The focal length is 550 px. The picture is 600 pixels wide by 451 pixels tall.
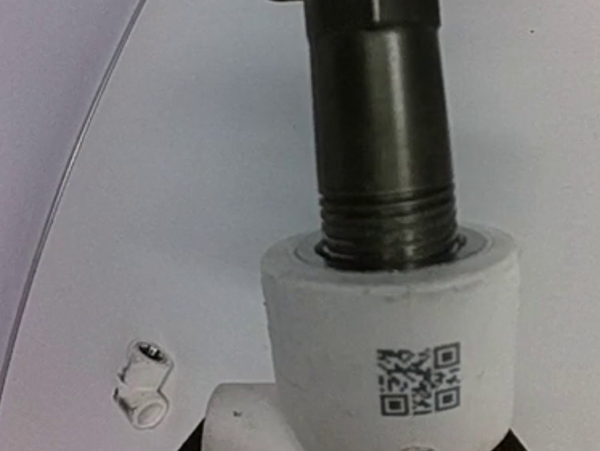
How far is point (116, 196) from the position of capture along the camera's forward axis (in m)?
0.548

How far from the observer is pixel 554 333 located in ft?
0.900

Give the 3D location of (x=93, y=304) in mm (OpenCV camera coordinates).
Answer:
(-206, 82, 521)

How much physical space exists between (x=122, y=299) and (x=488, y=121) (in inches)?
14.05

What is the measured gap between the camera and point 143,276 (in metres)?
0.485

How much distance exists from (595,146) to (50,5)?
2.025ft

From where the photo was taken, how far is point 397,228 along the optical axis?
0.068m

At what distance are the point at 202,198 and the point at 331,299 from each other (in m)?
0.414

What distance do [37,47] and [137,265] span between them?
0.318 m

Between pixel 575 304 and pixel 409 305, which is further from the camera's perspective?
pixel 575 304

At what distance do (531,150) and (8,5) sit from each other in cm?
58.8

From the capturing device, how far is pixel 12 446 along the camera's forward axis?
1.816 feet

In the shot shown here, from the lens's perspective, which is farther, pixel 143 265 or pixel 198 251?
pixel 143 265

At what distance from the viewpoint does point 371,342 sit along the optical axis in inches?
2.46

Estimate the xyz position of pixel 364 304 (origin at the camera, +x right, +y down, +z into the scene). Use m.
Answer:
(0.007, 0.009, 0.062)

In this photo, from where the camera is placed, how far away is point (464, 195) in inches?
12.95

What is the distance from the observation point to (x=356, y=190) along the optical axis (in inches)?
2.71

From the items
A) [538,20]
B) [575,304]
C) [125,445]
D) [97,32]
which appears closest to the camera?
[575,304]

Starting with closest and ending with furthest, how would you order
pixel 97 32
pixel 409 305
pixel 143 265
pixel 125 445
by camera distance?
pixel 409 305 → pixel 125 445 → pixel 143 265 → pixel 97 32

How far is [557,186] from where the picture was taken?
295 mm

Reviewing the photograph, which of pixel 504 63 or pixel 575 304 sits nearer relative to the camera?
pixel 575 304

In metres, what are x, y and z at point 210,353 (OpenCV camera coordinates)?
(-0.069, 0.099, 0.412)
